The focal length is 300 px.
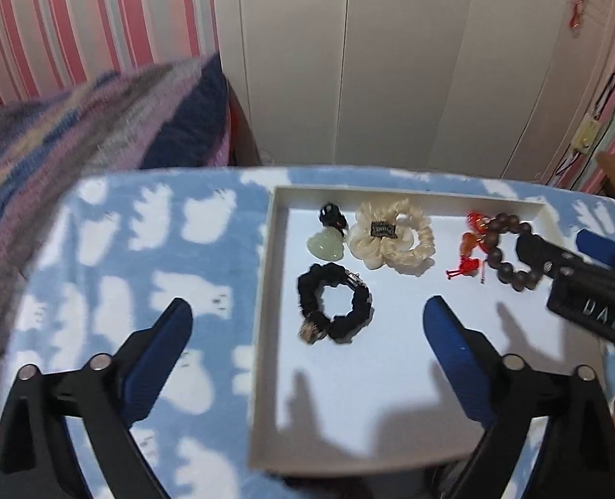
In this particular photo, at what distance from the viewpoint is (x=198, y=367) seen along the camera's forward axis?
210 mm

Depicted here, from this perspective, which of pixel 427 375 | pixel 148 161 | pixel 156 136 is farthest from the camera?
pixel 156 136

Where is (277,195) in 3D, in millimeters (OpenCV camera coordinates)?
(-29, -51, 280)

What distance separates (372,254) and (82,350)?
0.282 metres

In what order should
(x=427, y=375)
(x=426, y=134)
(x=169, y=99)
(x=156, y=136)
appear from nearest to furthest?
(x=427, y=375), (x=156, y=136), (x=169, y=99), (x=426, y=134)

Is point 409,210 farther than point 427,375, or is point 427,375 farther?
point 409,210

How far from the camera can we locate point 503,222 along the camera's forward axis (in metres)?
0.280

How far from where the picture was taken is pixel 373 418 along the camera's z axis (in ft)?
0.640

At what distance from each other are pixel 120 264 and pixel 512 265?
38.9 cm

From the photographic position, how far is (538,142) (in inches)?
38.47

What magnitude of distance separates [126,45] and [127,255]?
64.88 inches

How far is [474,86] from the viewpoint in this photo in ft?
2.722

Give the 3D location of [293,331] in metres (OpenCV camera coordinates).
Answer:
(-0.011, 0.066, 0.232)

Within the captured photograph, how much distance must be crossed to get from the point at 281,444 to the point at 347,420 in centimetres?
5.1

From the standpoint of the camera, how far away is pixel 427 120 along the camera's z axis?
0.980m

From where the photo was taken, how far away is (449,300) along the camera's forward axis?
0.248 metres

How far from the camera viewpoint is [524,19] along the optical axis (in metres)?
0.566

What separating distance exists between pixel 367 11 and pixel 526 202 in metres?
0.754

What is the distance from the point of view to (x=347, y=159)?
3.765 feet

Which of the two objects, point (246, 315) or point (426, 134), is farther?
point (426, 134)

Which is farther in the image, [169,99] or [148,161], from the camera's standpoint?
[169,99]

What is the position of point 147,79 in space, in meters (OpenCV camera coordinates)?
(-0.681, -0.699, 0.975)

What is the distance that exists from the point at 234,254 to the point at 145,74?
125.2 centimetres
